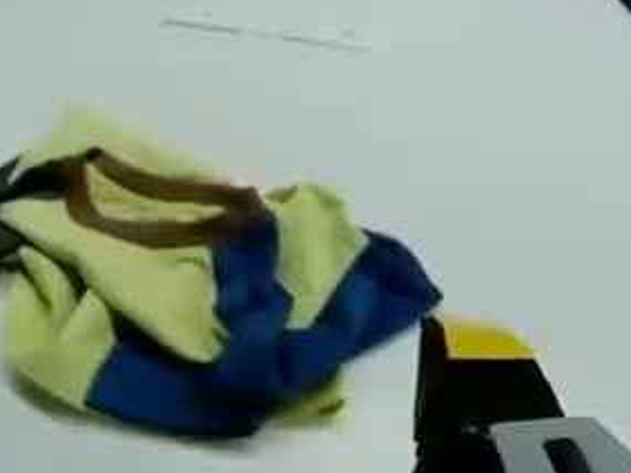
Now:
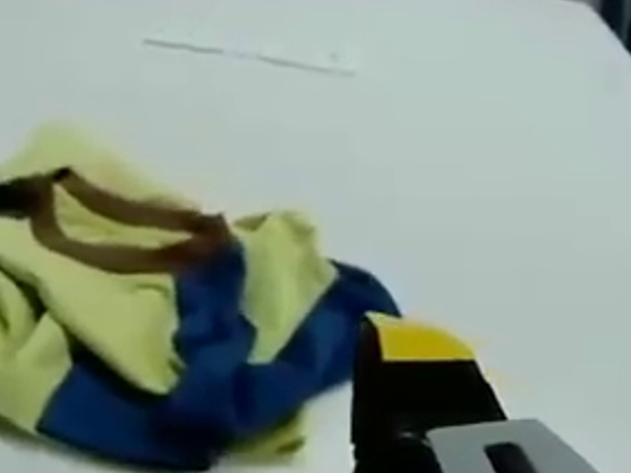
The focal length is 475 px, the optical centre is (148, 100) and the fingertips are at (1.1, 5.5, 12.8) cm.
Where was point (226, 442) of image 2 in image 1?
[270, 408]
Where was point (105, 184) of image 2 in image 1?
[137, 162]
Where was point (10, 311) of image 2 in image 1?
[51, 290]
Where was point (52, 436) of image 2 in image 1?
[100, 410]
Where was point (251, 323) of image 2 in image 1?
[286, 291]
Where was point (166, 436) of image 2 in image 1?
[212, 404]
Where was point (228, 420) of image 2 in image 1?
[273, 386]
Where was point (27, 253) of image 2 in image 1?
[65, 233]
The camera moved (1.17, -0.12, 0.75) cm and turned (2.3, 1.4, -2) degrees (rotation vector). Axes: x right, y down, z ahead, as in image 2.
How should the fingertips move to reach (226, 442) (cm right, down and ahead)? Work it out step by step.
Same point in image 1: (270, 408)
Lens distortion: too large to triangulate
Estimated depth ≈ 16.0 cm
Right of the camera ≈ 3.3 cm
Down from the camera ≈ 14.4 cm
Offset = (right, down, depth) - fingertips = (3.3, 14.4, 16.0) - (1.1, 5.5, 12.8) = (2.2, 8.9, 3.2) cm
Would closing now pinch that exact spot? no
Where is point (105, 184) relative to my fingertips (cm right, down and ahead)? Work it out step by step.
Same point in image 1: (137, 162)
Lens distortion: small
Corrected for the turn = (137, 162) rotated by (-2.3, -1.4, 2) degrees = (123, 181)
Disparity in x = 123 - 105 = 18 px
Pixels from centre = 123 - 148 = -25 px
Depth = (focal length · move right - pixels from centre · move ahead) / disparity = (475 · 1.17 - (-25) · 0.75) / 18 = (555.75 - (-18.75)) / 18 = 574.5 / 18 = 31.9 cm
Right of the camera = (x - centre x) · depth / focal length = (105 - 148) · 31.9 / 475 = -2.9 cm
Down from the camera = (y - centre y) · depth / focal length = (184 - 100) · 31.9 / 475 = 5.6 cm
Offset = (right, down, depth) - fingertips = (-2.9, 5.6, 31.9) - (1.1, 5.5, 12.8) = (-4.0, 0.1, 19.1) cm
Would closing now pinch that exact spot? no
